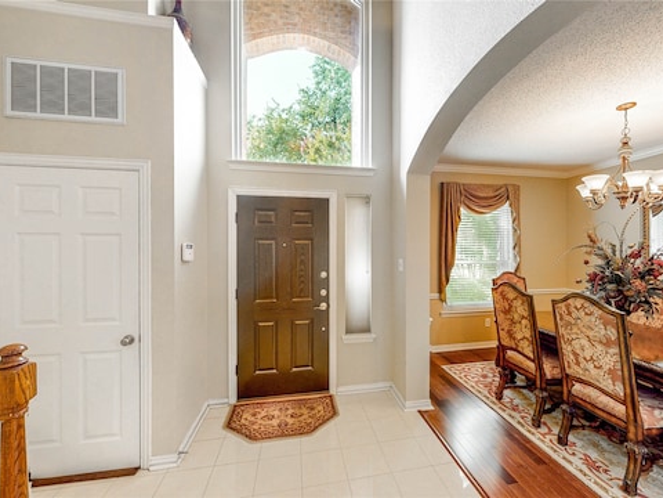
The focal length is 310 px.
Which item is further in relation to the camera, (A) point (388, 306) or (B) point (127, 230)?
(A) point (388, 306)

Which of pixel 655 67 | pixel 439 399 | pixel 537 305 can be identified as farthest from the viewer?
pixel 537 305

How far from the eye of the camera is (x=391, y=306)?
3179 millimetres

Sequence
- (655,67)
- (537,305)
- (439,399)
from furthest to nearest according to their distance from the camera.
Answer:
1. (537,305)
2. (439,399)
3. (655,67)

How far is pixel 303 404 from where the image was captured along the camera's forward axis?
9.57 ft

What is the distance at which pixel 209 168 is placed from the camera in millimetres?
2944

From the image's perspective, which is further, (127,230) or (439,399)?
(439,399)

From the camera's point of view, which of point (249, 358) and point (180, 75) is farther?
point (249, 358)

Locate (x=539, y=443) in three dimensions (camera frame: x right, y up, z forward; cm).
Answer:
(158, -146, 221)

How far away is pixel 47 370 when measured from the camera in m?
2.07

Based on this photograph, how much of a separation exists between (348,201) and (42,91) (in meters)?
2.37

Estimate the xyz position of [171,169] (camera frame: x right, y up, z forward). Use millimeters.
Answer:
(-1064, 539, 2159)

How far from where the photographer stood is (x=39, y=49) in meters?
2.05

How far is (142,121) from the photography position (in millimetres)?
2138

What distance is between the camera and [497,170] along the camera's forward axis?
4398mm

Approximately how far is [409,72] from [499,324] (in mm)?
2554

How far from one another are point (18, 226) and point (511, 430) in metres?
3.78

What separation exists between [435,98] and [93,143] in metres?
2.32

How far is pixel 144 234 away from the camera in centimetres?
214

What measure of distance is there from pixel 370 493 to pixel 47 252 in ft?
8.25

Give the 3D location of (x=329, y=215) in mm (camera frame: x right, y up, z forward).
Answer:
(1, 342, 3097)

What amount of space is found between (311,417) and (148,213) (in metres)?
2.08

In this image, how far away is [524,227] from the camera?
4.51 meters
